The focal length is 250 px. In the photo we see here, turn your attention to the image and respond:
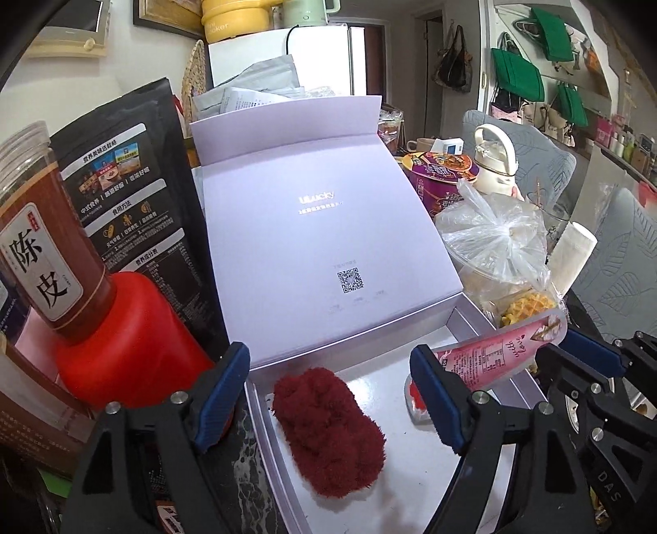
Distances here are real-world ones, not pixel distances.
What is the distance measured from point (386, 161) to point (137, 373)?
304 millimetres

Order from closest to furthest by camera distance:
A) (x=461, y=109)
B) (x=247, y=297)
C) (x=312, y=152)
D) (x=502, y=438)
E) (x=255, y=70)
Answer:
(x=502, y=438), (x=247, y=297), (x=312, y=152), (x=255, y=70), (x=461, y=109)

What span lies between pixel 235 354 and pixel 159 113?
0.196 m

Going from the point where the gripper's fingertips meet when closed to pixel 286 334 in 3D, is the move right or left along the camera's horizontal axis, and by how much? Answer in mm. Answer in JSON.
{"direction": "left", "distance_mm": 32}

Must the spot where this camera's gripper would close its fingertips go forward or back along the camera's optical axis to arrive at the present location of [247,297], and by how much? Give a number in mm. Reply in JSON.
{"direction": "forward", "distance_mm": 69}

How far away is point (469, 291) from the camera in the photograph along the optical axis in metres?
0.232

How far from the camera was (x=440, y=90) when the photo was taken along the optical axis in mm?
1889

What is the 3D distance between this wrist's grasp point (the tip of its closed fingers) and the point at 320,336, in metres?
0.067

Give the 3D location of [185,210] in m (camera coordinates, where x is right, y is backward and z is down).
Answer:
(-0.124, -0.191, -0.059)

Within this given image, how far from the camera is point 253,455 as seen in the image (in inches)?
7.02

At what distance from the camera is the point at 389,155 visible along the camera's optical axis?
0.272 m

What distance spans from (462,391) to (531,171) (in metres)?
0.654

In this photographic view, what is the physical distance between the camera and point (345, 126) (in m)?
0.266

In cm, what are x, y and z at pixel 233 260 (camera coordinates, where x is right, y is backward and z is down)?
(-8.2, -20.8, -1.5)

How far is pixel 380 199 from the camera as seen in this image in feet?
0.810

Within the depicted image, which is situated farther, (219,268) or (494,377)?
(219,268)

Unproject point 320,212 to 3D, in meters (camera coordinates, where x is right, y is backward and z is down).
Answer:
(-0.006, -0.233, -0.062)

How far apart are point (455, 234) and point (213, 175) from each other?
0.266 meters

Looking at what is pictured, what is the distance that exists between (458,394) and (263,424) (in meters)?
0.155

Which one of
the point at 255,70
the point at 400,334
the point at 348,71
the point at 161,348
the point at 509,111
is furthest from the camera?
the point at 509,111

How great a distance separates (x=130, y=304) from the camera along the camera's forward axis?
11.2cm

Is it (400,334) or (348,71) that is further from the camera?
(348,71)

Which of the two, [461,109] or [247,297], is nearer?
[247,297]

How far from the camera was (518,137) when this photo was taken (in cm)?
47.0

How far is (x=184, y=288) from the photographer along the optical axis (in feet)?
0.690

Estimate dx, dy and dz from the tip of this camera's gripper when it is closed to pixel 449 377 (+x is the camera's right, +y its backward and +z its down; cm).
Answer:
(4.8, 4.5, 0.4)

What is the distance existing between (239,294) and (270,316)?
3.2 centimetres
